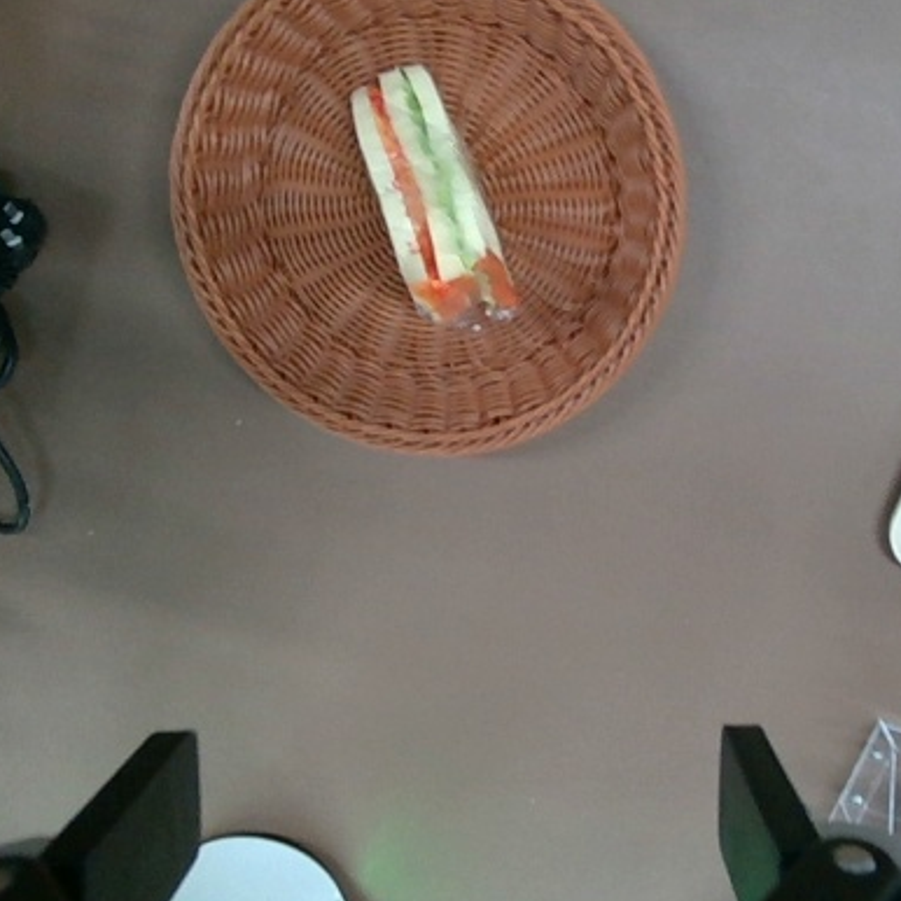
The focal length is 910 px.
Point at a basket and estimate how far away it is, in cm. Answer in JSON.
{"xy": [552, 96], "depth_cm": 53.5}
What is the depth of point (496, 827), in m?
0.69
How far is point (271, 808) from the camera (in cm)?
68.9
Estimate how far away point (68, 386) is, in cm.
60.1
